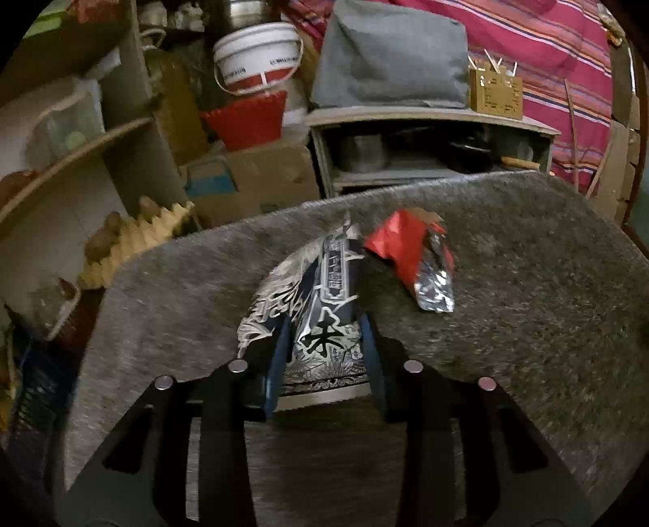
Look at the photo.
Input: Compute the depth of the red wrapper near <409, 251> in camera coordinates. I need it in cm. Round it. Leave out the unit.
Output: 17
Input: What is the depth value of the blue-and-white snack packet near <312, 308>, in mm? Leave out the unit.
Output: 115
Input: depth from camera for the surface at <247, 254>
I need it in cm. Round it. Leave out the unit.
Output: 24
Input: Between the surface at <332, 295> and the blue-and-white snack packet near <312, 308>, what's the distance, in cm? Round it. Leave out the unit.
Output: 1
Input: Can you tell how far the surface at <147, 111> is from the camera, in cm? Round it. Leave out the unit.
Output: 40
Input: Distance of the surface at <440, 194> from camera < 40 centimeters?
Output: yes
